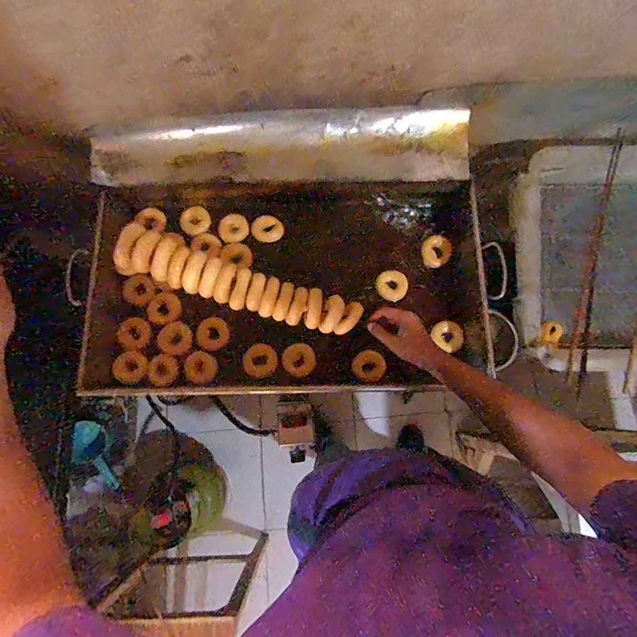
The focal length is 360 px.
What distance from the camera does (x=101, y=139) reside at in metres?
0.775

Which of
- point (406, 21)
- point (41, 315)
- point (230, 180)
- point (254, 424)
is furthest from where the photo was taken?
point (254, 424)

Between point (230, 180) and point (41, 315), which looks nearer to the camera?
point (41, 315)

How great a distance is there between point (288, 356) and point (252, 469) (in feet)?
2.984

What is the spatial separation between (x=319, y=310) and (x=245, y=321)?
278 mm

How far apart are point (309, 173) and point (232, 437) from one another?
3.760ft

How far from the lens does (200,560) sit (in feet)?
4.242

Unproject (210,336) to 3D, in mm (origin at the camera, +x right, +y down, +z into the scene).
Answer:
(-260, 44, 867)

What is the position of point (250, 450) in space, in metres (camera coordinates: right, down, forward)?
(-0.292, 0.566, 1.539)

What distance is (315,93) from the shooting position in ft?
2.420

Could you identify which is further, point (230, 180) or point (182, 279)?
point (230, 180)

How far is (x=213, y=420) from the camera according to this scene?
5.033 feet

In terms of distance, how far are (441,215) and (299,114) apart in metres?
0.392

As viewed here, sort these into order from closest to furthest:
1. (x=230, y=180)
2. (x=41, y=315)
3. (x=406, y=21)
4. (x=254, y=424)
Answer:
1. (x=406, y=21)
2. (x=41, y=315)
3. (x=230, y=180)
4. (x=254, y=424)

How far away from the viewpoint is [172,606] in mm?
1338

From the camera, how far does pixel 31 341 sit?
0.720 m

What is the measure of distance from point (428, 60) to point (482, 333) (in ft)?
1.889

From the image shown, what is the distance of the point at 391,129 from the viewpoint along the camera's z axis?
2.652 ft

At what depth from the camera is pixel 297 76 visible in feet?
2.338

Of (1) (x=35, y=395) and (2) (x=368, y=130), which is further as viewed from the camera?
(2) (x=368, y=130)

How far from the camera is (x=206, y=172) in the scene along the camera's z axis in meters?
0.857

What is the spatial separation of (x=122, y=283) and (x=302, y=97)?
0.577m

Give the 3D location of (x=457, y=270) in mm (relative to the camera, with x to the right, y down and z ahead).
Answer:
(334, -114, 862)
